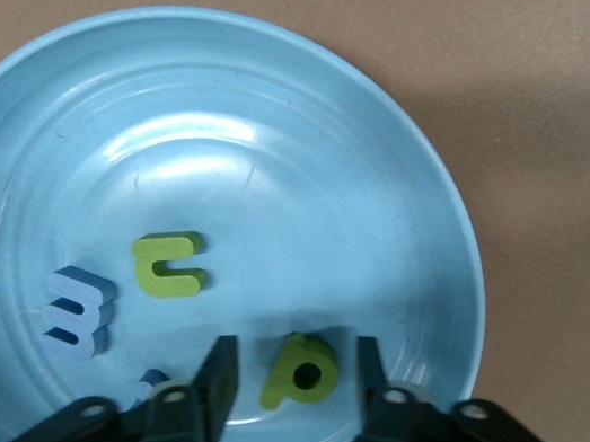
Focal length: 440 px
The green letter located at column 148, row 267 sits 6.5in from the camera.
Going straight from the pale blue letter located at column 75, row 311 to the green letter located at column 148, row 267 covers 1.5in.
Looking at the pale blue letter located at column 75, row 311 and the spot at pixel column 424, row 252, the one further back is the pale blue letter located at column 75, row 311.
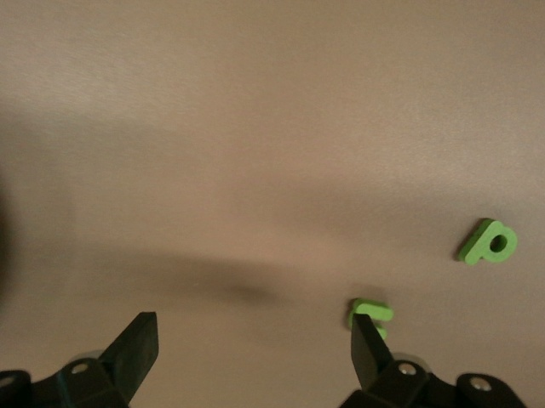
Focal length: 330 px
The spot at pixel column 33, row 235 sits 7.7in from the camera.
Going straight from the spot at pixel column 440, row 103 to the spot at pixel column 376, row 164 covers 2.0in.
